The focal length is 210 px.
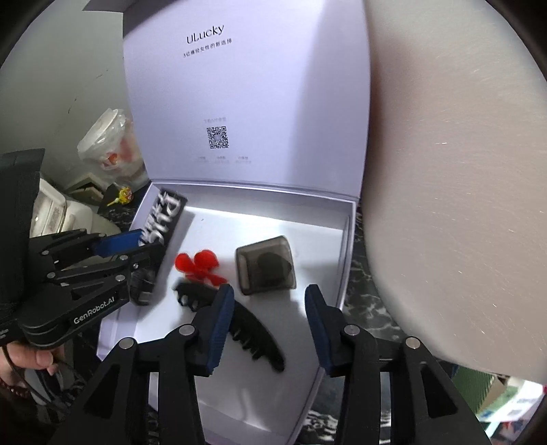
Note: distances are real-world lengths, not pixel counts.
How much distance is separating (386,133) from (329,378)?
197 millimetres

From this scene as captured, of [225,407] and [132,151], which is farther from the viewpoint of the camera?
[132,151]

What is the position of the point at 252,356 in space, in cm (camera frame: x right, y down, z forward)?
(-1.5, 11.1, 16.8)

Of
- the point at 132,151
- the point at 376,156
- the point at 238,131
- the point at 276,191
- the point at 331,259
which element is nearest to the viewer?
the point at 376,156

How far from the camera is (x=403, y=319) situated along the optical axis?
141mm

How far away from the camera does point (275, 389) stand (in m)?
0.156

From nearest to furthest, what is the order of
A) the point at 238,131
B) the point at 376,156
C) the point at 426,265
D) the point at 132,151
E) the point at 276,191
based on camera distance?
the point at 426,265 → the point at 376,156 → the point at 238,131 → the point at 276,191 → the point at 132,151

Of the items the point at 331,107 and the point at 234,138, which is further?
the point at 234,138

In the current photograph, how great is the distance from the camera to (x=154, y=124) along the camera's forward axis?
16.3cm

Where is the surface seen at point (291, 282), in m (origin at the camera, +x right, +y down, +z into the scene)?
(0.017, 0.039, 0.163)

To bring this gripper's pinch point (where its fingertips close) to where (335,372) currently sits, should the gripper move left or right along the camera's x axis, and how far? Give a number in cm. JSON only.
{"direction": "right", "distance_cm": 2.3}

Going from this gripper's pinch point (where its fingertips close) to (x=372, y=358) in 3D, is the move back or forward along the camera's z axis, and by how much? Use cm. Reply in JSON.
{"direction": "back", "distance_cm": 7.2}

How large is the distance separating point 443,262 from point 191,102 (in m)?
0.203

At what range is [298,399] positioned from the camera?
0.148 metres

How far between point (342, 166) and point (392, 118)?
0.178 feet

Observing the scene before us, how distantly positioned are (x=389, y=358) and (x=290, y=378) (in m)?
0.131

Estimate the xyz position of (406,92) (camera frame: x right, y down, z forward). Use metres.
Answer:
(0.061, -0.063, 0.063)

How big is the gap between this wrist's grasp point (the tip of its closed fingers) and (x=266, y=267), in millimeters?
41

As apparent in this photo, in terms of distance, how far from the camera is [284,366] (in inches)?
6.33

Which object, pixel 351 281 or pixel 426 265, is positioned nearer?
pixel 426 265

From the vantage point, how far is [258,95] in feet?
0.399

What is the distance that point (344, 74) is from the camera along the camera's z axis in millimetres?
94

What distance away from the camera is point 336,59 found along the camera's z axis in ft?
0.294

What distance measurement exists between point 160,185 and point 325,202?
18.3 cm

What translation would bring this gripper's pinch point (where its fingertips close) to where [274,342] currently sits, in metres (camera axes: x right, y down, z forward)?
(0.003, 0.056, 0.033)

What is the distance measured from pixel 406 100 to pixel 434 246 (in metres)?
0.072

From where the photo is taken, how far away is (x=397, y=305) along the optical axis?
0.143 metres
